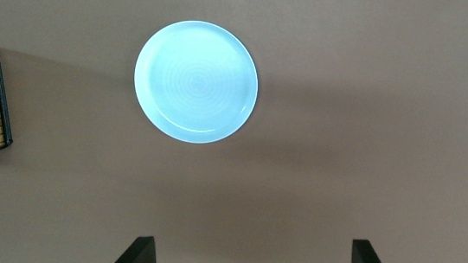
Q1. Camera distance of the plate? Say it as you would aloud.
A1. Fifty-one centimetres

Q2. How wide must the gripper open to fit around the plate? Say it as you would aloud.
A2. Nineteen centimetres

